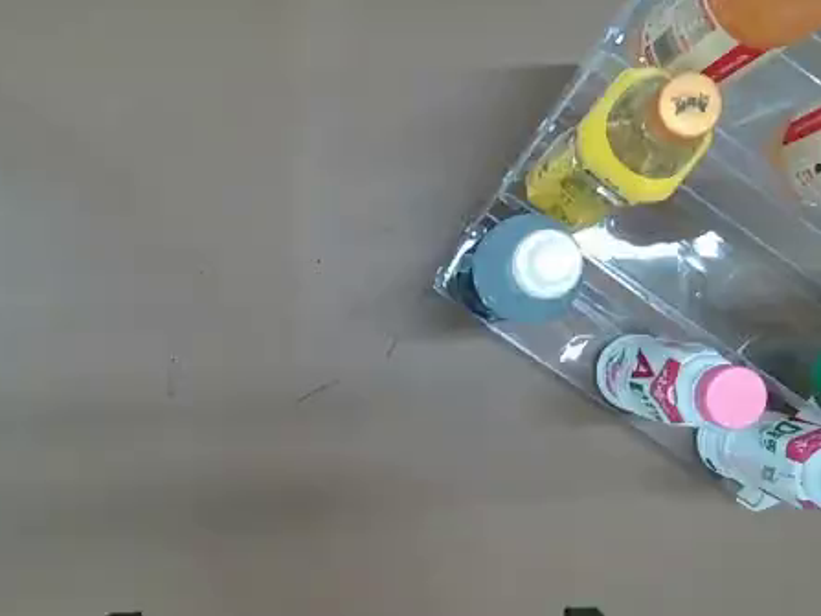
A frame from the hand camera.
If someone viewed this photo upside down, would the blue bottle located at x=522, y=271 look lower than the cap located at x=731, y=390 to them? yes
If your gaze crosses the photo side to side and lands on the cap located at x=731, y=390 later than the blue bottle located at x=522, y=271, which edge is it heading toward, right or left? right
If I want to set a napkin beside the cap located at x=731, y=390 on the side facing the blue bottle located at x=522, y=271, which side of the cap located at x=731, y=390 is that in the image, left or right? left
